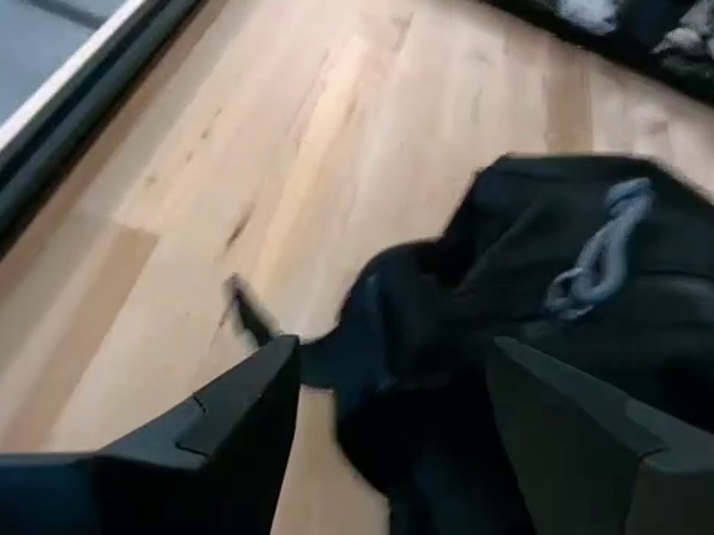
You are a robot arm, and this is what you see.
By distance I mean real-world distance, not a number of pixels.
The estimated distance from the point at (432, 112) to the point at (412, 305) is 24.2 cm.
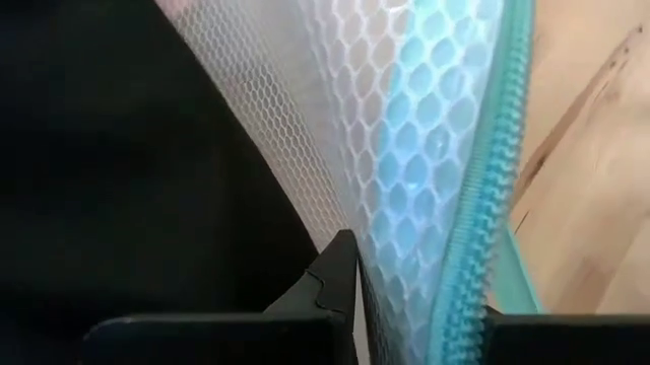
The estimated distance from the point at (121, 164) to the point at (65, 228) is 2.7 cm.
